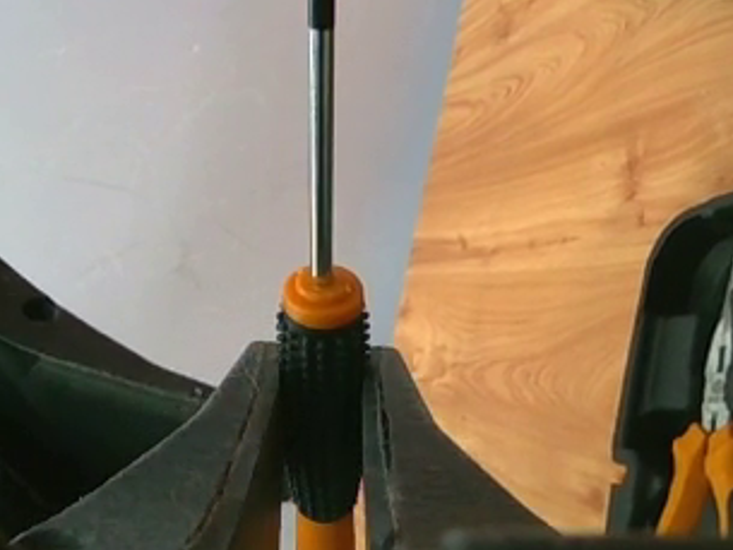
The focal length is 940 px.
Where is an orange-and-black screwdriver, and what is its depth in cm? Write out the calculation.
Pixel: (323, 323)
Endpoints: (284, 294), (361, 294)
Apparent size = 361 - 284 = 77 px
Real size: about 1.0 cm
Depth = focal length * real size / apparent size = 940 * 1.0 / 77 = 12.2 cm
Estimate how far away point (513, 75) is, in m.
0.679
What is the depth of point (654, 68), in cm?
49.8
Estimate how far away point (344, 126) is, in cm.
83.9
